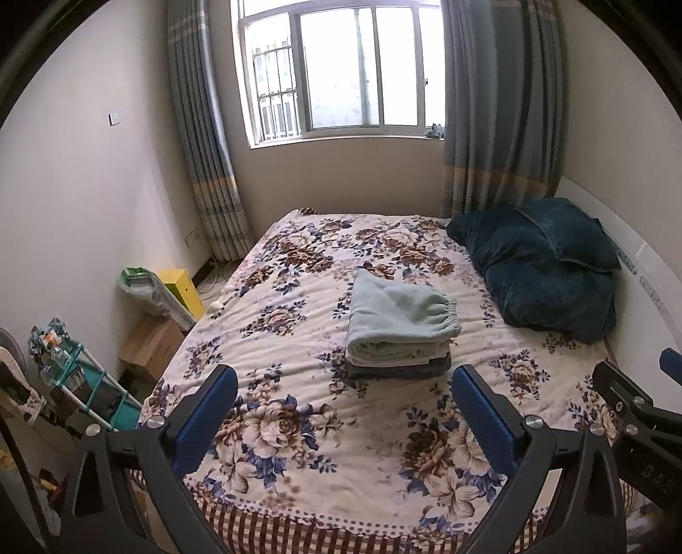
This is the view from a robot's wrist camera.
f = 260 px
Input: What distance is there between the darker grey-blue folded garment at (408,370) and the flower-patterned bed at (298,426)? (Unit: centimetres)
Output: 38 centimetres
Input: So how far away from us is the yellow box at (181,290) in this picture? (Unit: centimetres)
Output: 158 centimetres
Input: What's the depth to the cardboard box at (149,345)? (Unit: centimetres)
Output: 126 centimetres
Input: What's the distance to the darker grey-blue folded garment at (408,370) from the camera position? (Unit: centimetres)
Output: 77 centimetres
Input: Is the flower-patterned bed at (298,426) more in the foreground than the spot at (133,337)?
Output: yep
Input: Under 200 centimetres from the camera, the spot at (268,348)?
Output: yep
